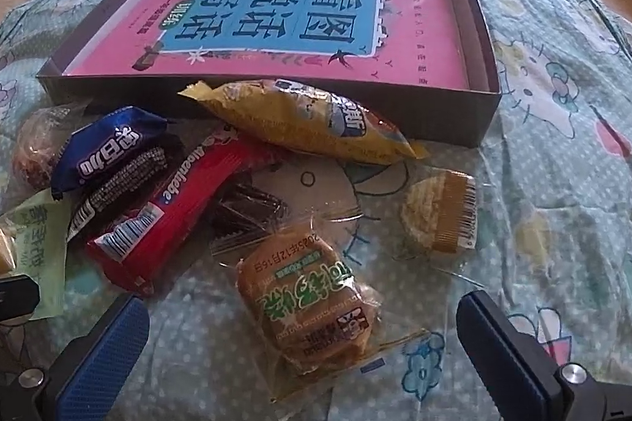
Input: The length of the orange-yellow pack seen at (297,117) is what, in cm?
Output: around 11.5 cm
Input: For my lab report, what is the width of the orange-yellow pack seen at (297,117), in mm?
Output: around 31 mm
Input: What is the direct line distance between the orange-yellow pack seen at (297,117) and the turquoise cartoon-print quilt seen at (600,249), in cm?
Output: around 16.8 cm
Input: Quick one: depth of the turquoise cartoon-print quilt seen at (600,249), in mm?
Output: around 147 mm
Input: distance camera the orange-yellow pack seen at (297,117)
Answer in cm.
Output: around 16.7 cm
